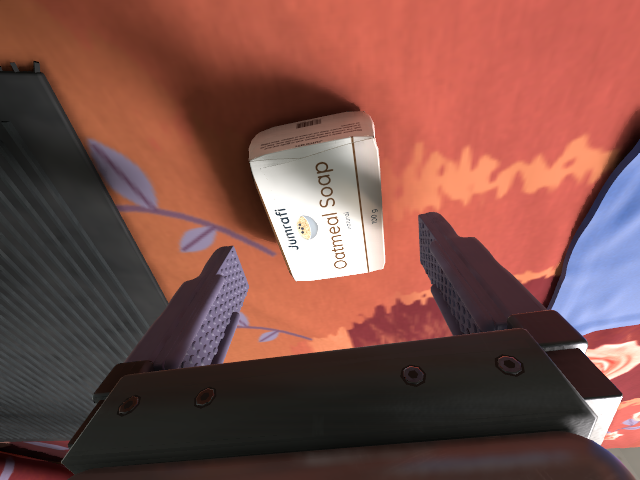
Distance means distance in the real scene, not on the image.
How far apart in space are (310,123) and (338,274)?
0.092 m

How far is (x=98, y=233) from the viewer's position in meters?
0.195

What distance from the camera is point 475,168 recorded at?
0.569 feet

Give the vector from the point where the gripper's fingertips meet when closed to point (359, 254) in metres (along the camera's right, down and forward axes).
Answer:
(0.020, 0.002, 0.019)

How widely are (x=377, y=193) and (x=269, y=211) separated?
0.183 feet

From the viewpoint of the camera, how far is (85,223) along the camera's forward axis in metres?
0.189

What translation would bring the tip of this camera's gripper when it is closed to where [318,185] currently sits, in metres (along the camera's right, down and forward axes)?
(-0.005, -0.033, -0.013)

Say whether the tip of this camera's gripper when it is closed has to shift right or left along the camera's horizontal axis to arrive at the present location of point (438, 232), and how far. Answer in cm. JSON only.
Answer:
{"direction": "right", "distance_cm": 4.6}

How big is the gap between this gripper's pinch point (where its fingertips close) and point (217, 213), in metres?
0.085

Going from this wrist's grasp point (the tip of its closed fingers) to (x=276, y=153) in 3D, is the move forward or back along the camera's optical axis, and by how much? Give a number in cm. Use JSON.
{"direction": "back", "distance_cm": 2.4}

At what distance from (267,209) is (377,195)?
5.6 cm

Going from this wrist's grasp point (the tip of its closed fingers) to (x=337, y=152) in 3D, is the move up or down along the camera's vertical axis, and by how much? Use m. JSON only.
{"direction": "up", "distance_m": 0.046}

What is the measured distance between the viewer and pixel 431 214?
0.137 metres

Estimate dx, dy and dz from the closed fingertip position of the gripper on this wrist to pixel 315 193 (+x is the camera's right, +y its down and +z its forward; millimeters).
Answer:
(-6, -30, -10)

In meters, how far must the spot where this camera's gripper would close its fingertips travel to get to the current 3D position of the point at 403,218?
0.074

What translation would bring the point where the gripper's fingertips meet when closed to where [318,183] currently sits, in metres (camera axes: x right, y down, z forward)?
(-0.005, -0.034, -0.014)

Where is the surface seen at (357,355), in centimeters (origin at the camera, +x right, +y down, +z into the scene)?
(0.8, 2.5, 6.3)

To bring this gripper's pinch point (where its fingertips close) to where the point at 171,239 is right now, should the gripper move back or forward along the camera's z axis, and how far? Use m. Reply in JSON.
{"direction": "forward", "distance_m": 0.054}

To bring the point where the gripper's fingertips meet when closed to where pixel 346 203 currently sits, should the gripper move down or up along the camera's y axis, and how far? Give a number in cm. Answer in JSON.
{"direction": "up", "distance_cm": 2.6}

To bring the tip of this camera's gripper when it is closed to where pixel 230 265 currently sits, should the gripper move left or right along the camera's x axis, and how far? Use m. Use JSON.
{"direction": "left", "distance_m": 0.049}
